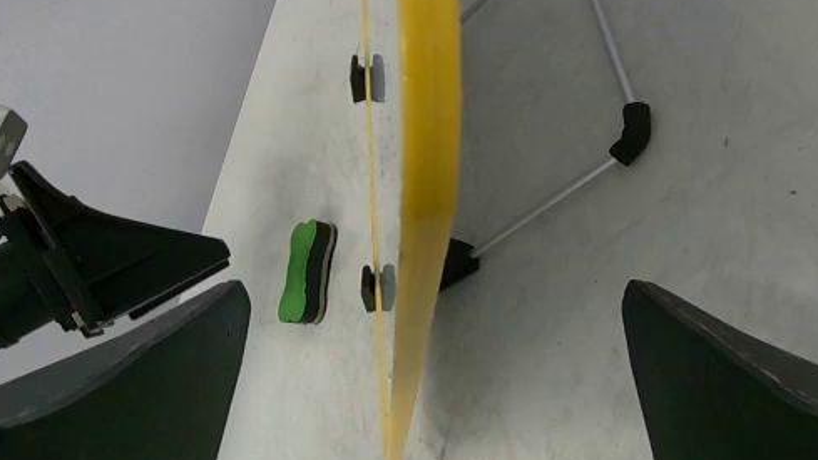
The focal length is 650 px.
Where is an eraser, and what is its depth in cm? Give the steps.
Pixel: (305, 273)
Endpoints: (299, 323), (317, 219)
Size in pixels = √((317 - 299)² + (323 - 219)²) = 106 px
Physical size ≈ 7.2 cm
Distance from the camera = focal length · physical size / size in pixels = 650 · 7.2 / 106 = 44.2 cm
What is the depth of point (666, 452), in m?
0.125
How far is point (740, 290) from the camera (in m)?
0.214
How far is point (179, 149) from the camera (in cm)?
74.9
